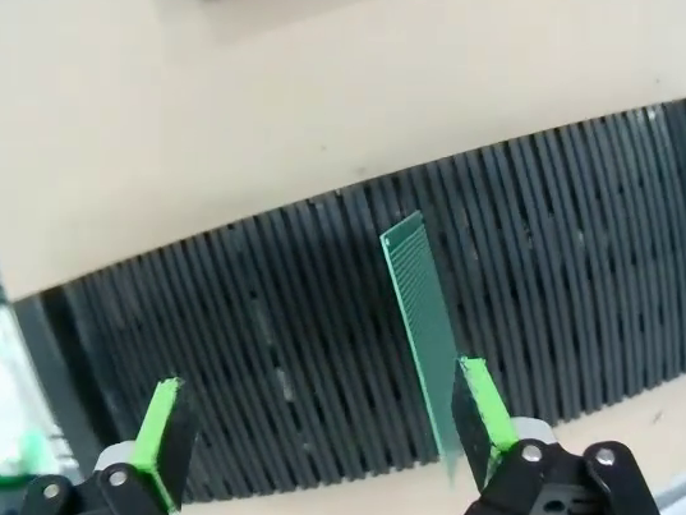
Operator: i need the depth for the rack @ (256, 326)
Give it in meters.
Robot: 0.263 m
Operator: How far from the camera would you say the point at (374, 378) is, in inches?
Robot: 10.4 in
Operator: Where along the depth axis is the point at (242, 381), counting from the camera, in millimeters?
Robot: 271 mm
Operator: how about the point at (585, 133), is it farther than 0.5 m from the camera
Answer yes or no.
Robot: no
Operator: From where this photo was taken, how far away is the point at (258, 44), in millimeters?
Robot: 261 mm
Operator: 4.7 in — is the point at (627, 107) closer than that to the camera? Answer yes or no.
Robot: no
